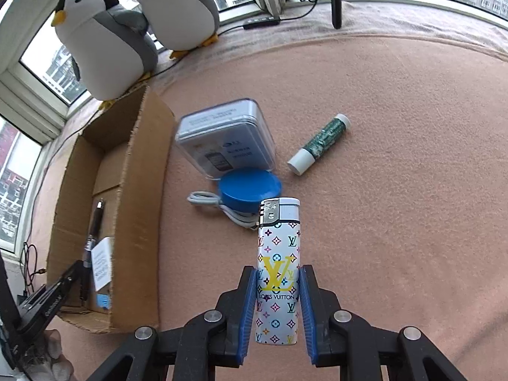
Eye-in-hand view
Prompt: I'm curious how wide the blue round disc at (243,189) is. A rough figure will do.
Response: 48 millimeters

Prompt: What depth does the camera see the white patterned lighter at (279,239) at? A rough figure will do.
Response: 121 millimeters

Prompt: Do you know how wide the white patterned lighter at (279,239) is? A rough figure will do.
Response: 21 millimeters

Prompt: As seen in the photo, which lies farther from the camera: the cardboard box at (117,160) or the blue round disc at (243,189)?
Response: the cardboard box

